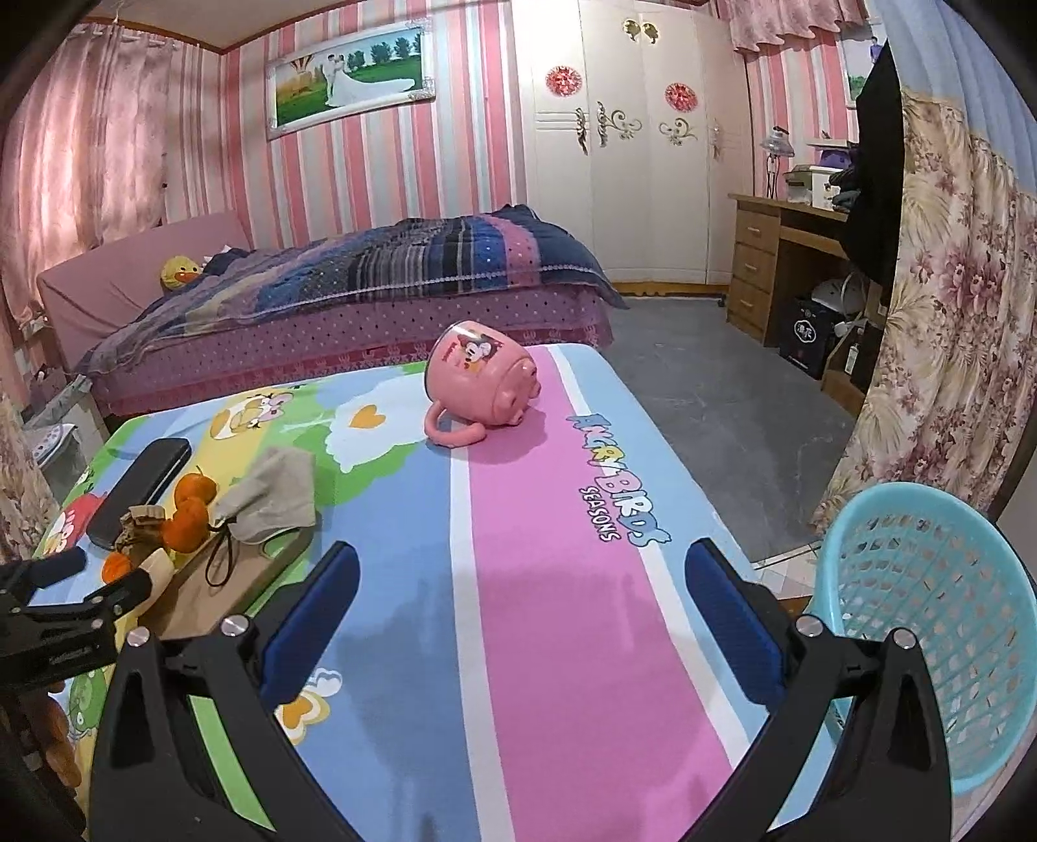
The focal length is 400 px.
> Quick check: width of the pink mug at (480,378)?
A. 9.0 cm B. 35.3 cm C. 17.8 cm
A.
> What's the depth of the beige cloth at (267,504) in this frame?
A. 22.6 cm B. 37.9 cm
A.
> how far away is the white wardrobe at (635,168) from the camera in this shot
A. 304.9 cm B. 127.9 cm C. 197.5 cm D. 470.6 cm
C.
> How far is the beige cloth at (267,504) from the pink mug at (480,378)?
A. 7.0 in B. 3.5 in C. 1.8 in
A.
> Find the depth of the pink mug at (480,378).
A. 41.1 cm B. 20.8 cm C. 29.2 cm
C.
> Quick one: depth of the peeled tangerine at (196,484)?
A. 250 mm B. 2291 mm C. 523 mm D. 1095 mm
A.
